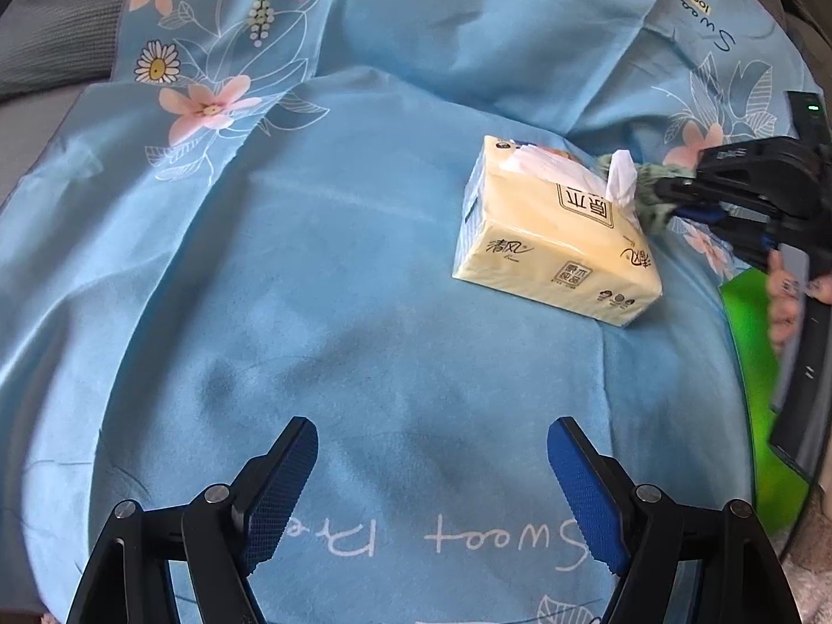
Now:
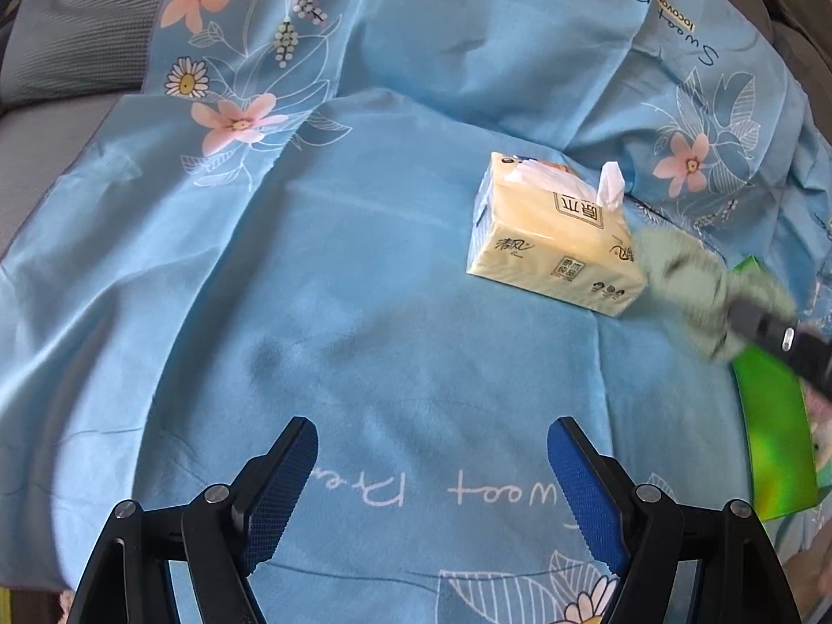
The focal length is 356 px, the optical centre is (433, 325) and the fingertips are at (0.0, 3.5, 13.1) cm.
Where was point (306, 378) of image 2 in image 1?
[262, 409]
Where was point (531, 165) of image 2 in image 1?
[530, 152]
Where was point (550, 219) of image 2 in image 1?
[552, 215]
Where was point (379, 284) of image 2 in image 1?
[350, 291]
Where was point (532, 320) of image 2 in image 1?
[528, 333]
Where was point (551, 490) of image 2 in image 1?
[543, 532]
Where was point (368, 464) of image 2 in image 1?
[334, 510]
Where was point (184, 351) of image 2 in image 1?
[131, 374]
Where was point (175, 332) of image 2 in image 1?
[121, 354]
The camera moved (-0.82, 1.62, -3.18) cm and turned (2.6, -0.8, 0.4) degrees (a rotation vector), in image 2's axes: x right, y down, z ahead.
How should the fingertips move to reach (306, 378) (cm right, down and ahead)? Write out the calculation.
Same point in image 1: (262, 409)
Lens distortion: too large to triangulate
Estimated depth: about 17.0 cm
Right of the camera: about -6.4 cm
Down from the camera: about 2.7 cm
Offset = (right, down, depth) - fingertips = (-6.4, 2.7, 17.0) - (0.0, 3.5, 13.1) = (-6.4, -0.8, 3.9) cm
Between the fingers? no
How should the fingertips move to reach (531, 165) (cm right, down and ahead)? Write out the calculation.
Same point in image 1: (530, 152)
Lens distortion: too large to triangulate
Estimated depth: about 23.0 cm
Right of the camera: about 7.0 cm
Down from the camera: about -11.4 cm
Offset = (right, down, depth) - fingertips = (7.0, -11.4, 23.0) - (0.0, 3.5, 13.1) = (7.0, -14.9, 9.9) cm
Between the fingers? no
